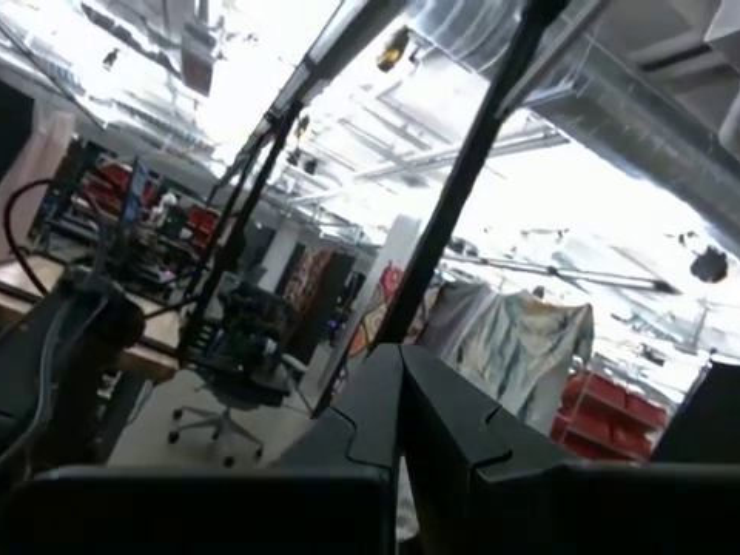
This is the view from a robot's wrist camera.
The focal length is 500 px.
Give the depth of the surface at (x=600, y=292) relative to the camera.
A: 31.8ft
B: 20.4ft
C: 13.1ft
=> C
Can you tell if the surface at (x=634, y=350) is more than 5ft away from the camera?
A: No
B: Yes
=> B
which one is more distant the surface at (x=270, y=344) or the surface at (x=216, y=131)
A: the surface at (x=270, y=344)
B: the surface at (x=216, y=131)
=> B
